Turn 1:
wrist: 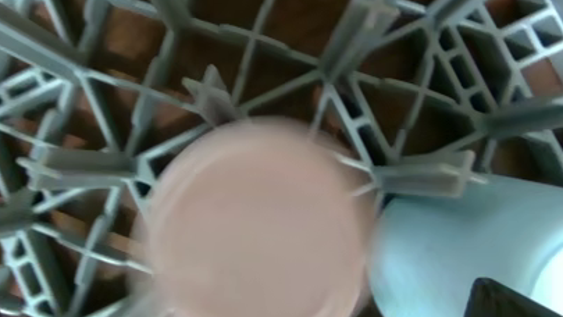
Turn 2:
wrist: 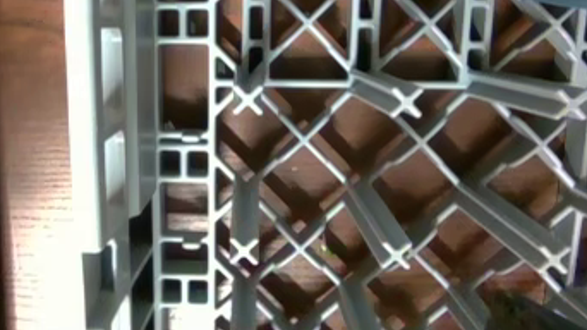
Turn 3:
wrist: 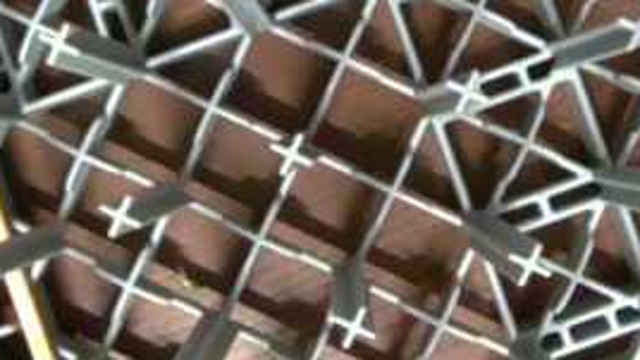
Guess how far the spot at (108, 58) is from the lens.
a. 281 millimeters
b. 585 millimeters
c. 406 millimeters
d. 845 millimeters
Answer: a
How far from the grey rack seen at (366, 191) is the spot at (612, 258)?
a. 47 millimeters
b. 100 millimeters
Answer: b
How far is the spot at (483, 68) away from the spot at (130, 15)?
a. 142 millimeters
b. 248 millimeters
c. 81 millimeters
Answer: a
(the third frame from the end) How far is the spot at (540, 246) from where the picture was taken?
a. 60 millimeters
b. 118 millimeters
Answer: b
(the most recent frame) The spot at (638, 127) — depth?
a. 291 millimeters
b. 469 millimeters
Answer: a
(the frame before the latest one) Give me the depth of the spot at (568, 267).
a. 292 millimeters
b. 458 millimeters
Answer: a
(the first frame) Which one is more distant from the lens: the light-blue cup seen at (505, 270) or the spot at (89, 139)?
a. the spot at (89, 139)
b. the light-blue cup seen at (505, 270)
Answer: a
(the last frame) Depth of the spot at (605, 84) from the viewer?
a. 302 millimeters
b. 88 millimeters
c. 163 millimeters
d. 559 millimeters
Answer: a
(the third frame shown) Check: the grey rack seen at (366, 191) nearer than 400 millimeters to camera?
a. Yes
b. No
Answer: a
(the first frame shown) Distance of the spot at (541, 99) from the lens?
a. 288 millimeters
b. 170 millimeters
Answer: b
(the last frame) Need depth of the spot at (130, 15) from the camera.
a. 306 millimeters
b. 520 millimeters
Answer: a
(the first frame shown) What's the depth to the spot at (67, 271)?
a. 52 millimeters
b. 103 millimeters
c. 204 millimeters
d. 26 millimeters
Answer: c
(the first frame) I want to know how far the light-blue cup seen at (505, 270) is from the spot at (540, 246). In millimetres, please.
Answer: 10 millimeters
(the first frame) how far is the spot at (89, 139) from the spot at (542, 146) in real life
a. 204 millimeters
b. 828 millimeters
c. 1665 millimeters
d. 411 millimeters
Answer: a
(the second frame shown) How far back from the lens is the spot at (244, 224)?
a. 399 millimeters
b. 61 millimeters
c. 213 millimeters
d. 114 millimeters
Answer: c
